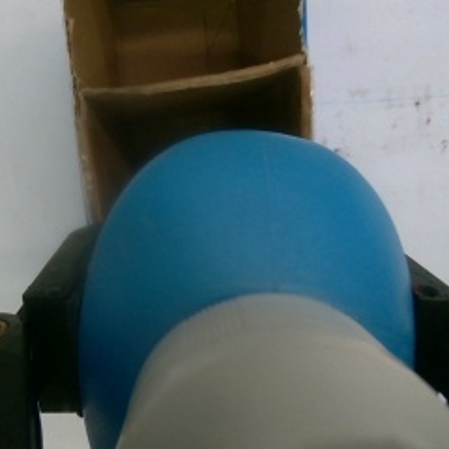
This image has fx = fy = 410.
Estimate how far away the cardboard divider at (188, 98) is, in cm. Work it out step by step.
Actual span ≈ 9.9 cm
Endpoints: (76, 111), (307, 86)
Span in pixels = √((307 − 76)² + (111 − 86)²) = 232 px
Distance from the camera = focal length × actual span ÷ span in pixels = 410 × 9.9 ÷ 232 = 17.5 cm
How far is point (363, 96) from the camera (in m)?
0.333
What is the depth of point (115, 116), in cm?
25.8
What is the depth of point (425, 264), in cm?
35.1
